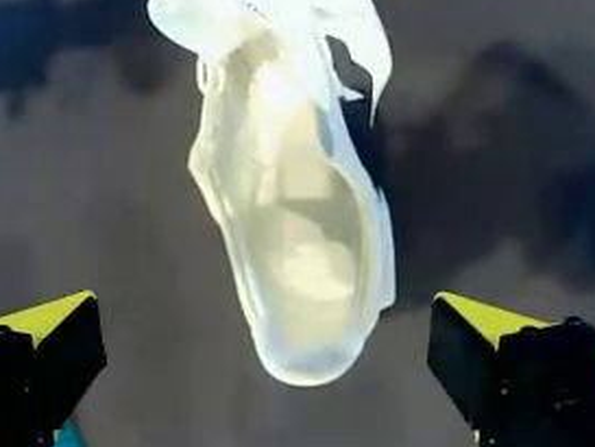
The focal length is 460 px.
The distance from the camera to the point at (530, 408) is 66 millimeters.
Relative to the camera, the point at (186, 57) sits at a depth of 304 millimeters.
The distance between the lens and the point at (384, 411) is 325 millimeters.
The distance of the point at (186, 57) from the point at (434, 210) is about 201 millimeters.
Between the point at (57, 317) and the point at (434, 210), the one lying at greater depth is the point at (434, 210).
